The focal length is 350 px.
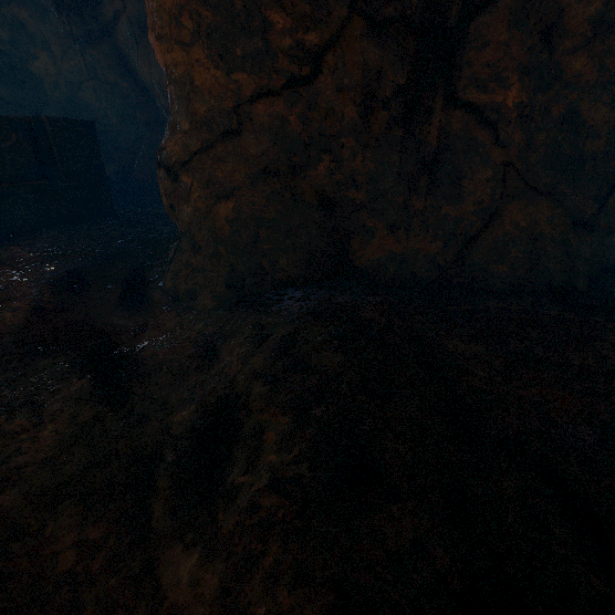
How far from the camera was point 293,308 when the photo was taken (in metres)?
2.95

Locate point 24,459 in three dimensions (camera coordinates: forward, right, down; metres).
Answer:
(1.86, -1.54, 0.83)

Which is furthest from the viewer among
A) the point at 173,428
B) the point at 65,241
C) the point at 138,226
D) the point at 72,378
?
the point at 138,226

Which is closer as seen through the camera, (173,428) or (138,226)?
(173,428)

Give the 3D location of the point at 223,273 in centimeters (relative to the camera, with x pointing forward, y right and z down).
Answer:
(332, -79, -31)

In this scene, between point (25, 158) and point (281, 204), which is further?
point (25, 158)

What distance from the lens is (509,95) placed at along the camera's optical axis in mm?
3856

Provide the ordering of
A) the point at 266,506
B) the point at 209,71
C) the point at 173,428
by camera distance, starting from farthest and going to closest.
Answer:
the point at 209,71
the point at 173,428
the point at 266,506

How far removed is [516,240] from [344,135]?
2.13 metres

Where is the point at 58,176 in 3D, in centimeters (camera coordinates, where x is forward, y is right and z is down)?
(604, -425, -222)

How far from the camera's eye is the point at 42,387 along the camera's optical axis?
2.39 metres

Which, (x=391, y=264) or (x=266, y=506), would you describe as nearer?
(x=266, y=506)

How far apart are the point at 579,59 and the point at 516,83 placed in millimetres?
1079

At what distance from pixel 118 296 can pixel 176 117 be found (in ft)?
6.28

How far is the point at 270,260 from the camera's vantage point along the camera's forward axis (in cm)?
338

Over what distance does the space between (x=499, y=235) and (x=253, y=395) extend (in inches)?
131

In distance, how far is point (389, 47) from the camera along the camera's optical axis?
349cm

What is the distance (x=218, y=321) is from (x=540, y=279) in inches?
132

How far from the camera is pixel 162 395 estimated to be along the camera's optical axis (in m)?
2.32

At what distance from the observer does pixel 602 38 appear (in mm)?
4130

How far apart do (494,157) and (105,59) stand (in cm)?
878

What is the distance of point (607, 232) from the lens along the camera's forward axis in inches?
196

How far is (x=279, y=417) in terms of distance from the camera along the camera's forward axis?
1.88 m
